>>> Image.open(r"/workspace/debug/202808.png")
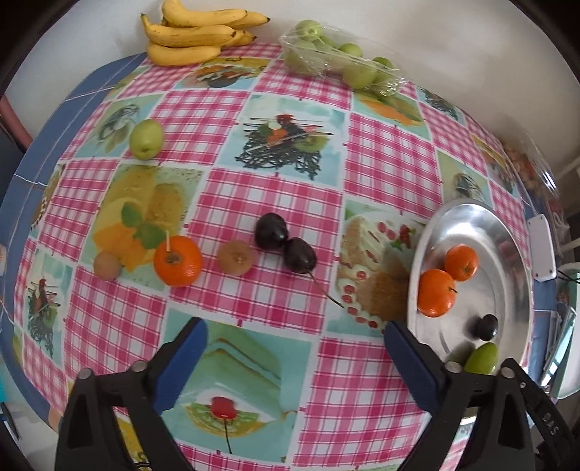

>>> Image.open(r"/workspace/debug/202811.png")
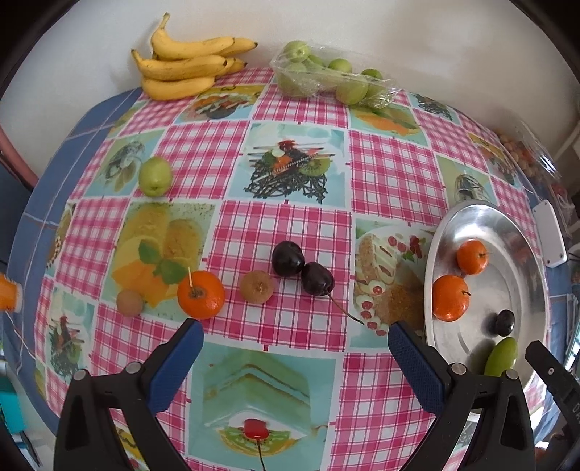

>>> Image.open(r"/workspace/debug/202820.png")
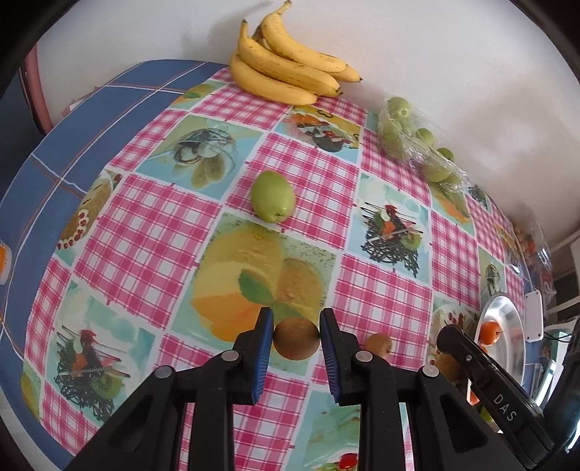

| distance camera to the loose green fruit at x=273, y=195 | 7.1 inches |
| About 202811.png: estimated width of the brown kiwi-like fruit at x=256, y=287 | 1.0 inches |
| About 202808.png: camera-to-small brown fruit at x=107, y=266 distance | 5.3 inches |
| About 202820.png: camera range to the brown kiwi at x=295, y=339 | 4.3 inches |
